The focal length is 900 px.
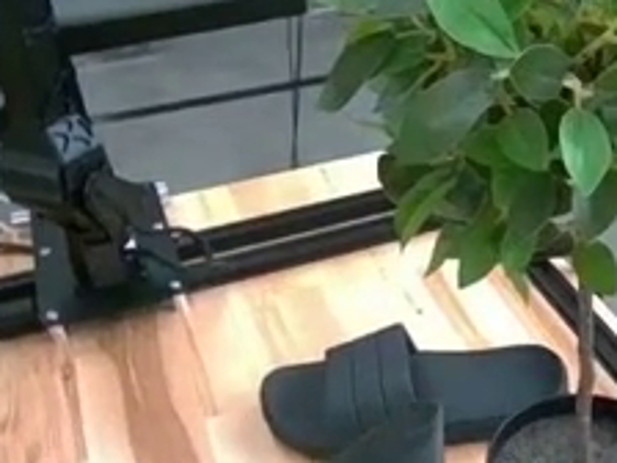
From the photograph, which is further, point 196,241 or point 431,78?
point 196,241

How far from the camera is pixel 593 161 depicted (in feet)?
0.960

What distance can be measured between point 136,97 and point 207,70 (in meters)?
0.318

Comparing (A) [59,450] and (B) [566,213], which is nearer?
(B) [566,213]

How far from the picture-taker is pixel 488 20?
1.039ft

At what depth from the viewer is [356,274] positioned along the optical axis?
0.904 metres

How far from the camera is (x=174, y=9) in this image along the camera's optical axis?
1.219 m

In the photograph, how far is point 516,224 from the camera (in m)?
0.351

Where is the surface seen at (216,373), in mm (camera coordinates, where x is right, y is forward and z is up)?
(-76, 808, -124)

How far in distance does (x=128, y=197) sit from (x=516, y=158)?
575 mm

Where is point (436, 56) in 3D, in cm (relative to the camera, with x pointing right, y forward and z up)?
(5.0, 34.3, 6.7)

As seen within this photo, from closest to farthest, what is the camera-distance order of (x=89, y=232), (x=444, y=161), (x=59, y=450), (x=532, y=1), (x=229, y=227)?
(x=532, y=1) → (x=444, y=161) → (x=59, y=450) → (x=89, y=232) → (x=229, y=227)

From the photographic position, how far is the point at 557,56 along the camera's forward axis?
305mm

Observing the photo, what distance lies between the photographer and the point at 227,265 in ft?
3.047

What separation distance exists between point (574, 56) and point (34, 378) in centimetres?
63.4

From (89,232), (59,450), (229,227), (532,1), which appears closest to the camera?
(532,1)

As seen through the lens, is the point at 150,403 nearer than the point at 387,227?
Yes

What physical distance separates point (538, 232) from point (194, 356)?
0.522 m

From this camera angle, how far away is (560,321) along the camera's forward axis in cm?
80.2

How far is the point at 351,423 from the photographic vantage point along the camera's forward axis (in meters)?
0.684

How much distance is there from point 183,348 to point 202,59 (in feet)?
10.456

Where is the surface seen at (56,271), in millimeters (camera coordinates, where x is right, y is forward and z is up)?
(-231, 916, -40)

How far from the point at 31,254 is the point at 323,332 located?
339mm
